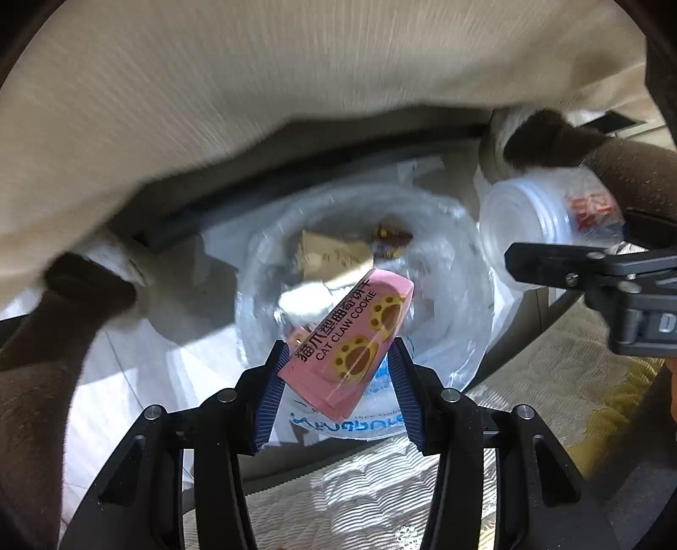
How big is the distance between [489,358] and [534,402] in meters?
0.14

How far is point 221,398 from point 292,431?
12.97 inches

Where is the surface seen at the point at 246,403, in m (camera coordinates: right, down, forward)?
(-0.029, 0.037, 0.071)

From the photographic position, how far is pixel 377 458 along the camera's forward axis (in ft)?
0.89

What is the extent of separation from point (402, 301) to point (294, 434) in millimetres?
334

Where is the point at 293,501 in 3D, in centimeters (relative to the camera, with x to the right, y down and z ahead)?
(-5.7, 26.6, 23.2)

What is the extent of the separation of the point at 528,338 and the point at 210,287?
52.8 centimetres

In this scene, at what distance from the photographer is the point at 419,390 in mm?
79

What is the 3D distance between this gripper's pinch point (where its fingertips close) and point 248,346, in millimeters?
106

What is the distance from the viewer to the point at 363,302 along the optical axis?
11.1cm

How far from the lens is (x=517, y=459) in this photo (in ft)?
0.15

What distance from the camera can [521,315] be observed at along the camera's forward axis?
378mm

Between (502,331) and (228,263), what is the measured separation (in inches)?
16.91

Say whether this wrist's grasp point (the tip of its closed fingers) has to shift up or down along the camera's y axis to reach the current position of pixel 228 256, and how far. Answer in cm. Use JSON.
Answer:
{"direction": "up", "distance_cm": 6.8}

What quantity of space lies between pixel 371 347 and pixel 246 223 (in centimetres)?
25.4

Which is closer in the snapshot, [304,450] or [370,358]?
[370,358]

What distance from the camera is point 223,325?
312 mm

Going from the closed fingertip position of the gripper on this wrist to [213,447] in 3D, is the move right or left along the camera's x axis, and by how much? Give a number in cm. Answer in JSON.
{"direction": "left", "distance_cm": 3.1}

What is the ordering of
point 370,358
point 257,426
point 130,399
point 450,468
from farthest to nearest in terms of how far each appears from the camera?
1. point 130,399
2. point 370,358
3. point 257,426
4. point 450,468

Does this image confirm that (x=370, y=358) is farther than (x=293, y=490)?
No

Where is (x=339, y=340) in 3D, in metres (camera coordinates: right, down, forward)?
(0.000, 0.022, 0.099)

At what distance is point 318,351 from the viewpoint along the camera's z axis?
3.79 inches

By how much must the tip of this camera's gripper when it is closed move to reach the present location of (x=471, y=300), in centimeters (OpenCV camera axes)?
(13.4, -1.7, 11.3)

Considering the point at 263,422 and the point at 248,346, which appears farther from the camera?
the point at 248,346

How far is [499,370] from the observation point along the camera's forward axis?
326mm

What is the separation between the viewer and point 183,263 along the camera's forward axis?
0.29 meters

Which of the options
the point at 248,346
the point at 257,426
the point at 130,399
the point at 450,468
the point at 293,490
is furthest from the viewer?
the point at 130,399
